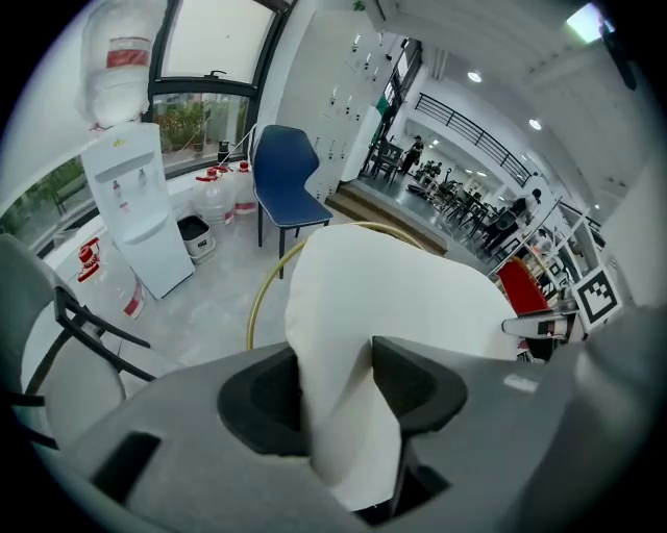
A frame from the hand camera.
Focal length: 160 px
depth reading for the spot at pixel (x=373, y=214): 2.0 m
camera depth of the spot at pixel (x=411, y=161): 4.0 m
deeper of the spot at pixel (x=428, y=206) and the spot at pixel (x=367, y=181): The spot at pixel (x=428, y=206)
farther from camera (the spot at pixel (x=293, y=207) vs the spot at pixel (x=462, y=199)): The spot at pixel (x=462, y=199)
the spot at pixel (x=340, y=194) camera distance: 2.1 m
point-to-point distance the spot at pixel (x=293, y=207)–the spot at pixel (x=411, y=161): 4.8 m
